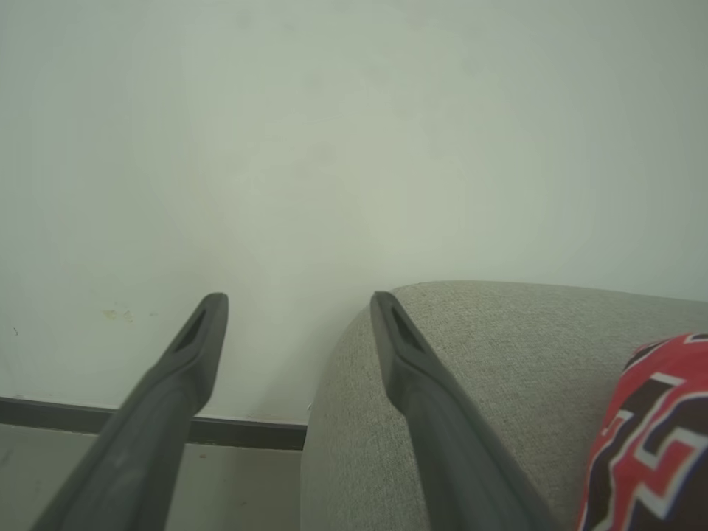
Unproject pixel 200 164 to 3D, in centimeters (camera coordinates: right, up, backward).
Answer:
(-13.9, 9.1, -31.9)

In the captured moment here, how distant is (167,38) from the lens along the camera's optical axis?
10.86 inches

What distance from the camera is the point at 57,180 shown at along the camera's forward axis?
31.1 cm

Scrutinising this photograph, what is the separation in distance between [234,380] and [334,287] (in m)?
0.183

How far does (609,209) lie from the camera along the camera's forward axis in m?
0.371

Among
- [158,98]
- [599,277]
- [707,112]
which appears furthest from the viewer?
[599,277]

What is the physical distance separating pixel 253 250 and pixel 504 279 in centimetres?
25.9

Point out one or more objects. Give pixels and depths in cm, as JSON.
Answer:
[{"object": "red garment", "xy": [689, 436], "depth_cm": 9.7}]

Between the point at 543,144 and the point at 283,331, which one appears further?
the point at 283,331

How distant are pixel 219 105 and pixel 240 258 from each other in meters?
0.140

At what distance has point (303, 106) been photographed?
30.8 cm

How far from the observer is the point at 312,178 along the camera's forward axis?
0.334 m

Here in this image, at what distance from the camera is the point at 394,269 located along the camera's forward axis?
38.3 cm

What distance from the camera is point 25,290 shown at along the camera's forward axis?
35.5 cm

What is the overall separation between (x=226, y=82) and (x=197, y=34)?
38mm

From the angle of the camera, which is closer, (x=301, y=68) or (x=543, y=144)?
(x=301, y=68)

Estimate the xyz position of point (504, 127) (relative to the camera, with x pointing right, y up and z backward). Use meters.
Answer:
(0.123, 0.115, -0.329)

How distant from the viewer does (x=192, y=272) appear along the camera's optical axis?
0.366 m
